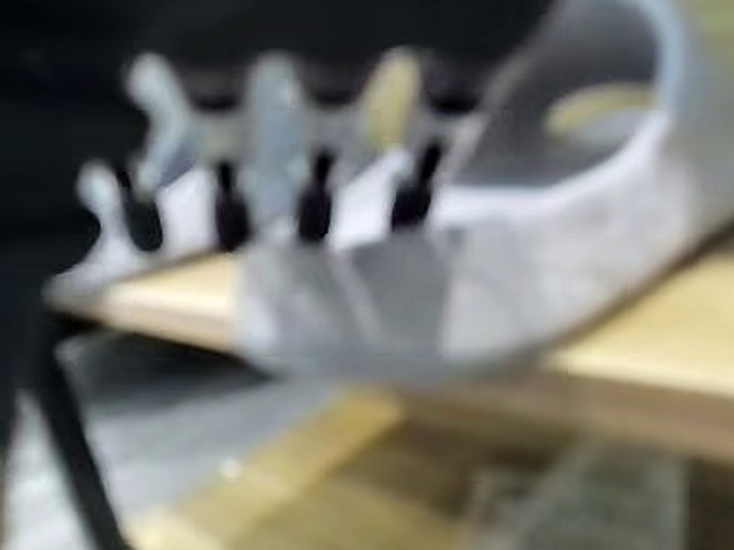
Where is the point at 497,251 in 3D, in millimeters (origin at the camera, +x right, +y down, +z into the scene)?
(31, -5, 154)

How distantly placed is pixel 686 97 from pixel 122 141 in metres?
0.170

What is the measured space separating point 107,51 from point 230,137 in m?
0.066

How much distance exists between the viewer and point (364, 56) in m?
0.091

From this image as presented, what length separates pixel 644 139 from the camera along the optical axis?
0.584 ft

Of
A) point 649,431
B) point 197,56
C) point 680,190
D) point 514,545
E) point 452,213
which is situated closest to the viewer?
point 197,56

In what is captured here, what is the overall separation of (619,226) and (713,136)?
5.2cm

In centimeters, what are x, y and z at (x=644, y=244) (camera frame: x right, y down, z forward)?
(7.1, -0.7, 17.1)

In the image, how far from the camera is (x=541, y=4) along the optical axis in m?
0.089

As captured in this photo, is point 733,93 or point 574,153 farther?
point 574,153

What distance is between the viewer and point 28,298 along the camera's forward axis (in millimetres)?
64

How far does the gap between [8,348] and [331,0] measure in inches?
2.24

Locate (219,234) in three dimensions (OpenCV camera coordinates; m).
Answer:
(-0.041, -0.011, 0.166)

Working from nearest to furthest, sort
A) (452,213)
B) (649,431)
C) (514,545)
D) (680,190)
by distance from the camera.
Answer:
(649,431)
(680,190)
(452,213)
(514,545)

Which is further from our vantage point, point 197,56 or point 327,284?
point 327,284

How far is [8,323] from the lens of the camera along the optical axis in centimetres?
6.4

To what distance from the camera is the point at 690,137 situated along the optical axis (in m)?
0.187

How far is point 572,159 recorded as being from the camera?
0.290 metres

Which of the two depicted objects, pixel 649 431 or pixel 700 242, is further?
pixel 700 242

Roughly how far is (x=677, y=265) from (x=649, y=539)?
22.6 centimetres

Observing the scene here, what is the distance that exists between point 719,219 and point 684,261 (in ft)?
0.061

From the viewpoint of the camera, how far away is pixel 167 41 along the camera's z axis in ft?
0.216

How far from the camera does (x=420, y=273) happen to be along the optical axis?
6.08 inches
